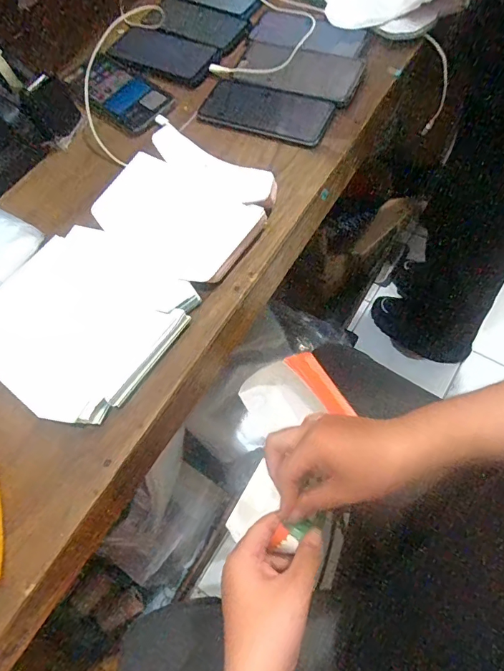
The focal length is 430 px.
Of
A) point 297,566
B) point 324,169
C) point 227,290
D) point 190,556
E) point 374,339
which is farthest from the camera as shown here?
point 374,339

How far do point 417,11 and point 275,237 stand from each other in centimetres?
37.8

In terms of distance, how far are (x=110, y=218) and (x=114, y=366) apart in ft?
0.59

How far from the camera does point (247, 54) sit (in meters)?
0.58

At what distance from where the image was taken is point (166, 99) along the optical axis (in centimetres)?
56.7

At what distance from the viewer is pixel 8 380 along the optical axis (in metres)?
0.41

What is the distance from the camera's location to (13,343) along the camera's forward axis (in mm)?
426

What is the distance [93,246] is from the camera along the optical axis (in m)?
0.47

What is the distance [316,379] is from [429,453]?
147 mm

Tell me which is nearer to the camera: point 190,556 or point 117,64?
point 117,64

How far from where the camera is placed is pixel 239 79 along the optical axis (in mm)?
577

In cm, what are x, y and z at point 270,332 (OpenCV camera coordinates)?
(3.8, -0.5, 85.9)

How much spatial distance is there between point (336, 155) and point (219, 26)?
285mm

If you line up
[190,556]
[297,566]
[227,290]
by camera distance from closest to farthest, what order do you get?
[297,566] → [227,290] → [190,556]

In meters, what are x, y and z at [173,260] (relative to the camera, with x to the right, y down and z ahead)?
(-0.083, -0.079, 0.455)

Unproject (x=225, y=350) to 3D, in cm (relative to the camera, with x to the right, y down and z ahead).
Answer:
(-5.2, 3.0, 83.4)

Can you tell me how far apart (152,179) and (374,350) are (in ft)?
2.96

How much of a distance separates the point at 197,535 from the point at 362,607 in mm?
493

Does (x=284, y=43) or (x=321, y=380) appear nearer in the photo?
(x=321, y=380)

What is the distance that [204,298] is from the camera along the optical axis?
441 millimetres

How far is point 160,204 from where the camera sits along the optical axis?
484mm

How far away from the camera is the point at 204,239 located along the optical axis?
458 mm

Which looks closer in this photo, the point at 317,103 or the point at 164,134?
the point at 164,134
